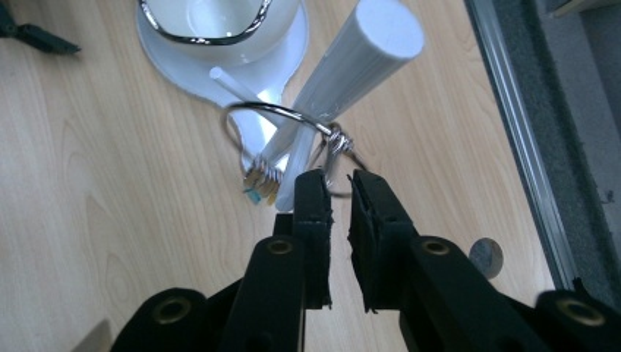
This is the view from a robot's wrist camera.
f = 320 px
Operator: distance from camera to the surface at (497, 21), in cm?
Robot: 114.0cm
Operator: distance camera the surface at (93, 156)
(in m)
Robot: 0.290m
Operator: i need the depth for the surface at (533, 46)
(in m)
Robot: 1.168m
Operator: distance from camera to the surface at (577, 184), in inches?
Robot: 45.7in
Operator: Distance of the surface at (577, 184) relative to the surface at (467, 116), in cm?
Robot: 111.3cm
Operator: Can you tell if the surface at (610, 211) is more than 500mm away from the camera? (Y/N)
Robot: Y
